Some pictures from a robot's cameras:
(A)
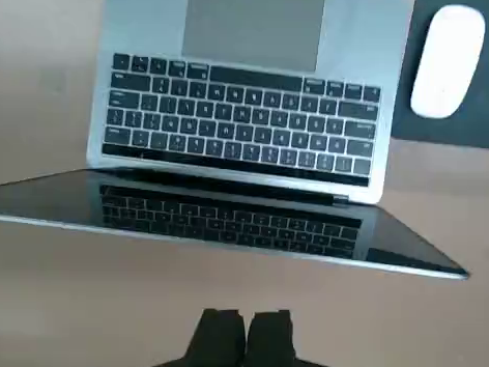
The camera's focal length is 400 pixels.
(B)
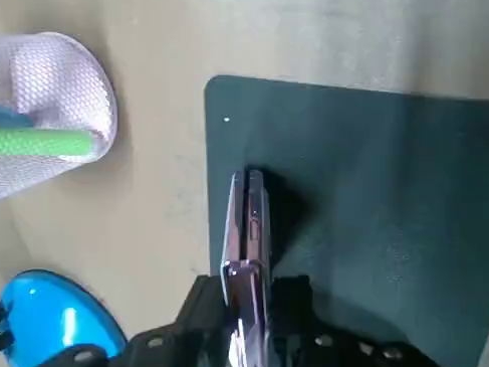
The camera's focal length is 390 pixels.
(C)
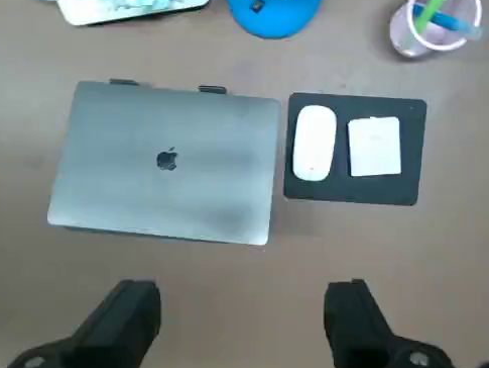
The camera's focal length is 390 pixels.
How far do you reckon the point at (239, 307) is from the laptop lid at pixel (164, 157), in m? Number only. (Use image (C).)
0.277
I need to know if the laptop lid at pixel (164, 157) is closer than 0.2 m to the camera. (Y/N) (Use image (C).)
N
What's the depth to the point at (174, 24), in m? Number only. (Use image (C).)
0.588
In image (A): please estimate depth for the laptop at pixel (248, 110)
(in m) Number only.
0.410
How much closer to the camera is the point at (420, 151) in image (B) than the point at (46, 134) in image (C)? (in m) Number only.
0.464
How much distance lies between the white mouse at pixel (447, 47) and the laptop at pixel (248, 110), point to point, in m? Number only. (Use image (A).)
0.217
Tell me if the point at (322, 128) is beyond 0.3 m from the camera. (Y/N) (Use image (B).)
N
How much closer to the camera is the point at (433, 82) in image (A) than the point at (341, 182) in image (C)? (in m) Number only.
0.177
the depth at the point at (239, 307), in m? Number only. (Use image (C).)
0.651
